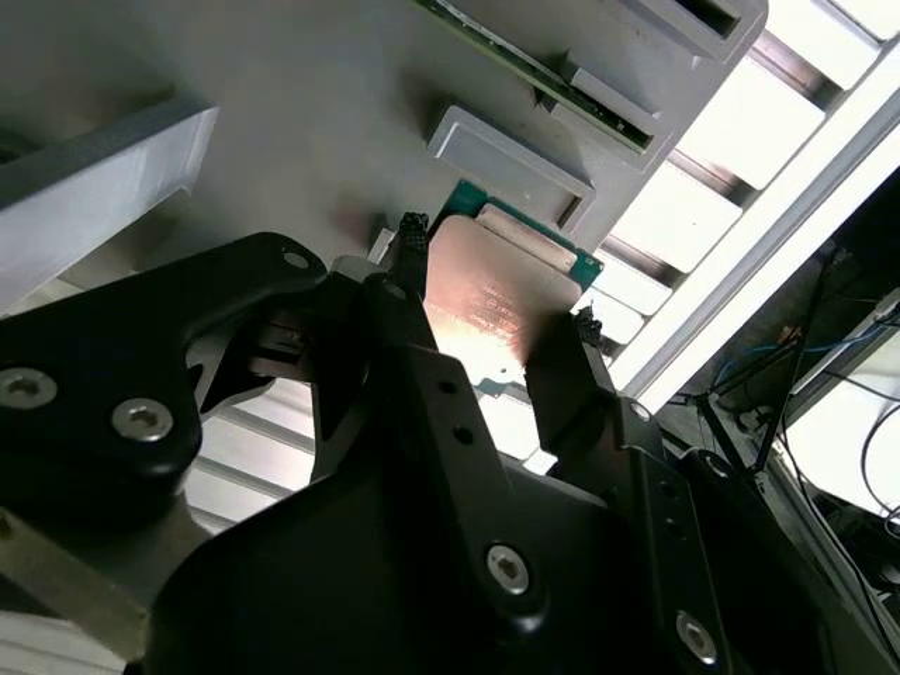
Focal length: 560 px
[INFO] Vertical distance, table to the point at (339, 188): 0.0 centimeters
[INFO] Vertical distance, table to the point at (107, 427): 15.3 centimeters
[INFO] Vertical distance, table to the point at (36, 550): 16.3 centimeters
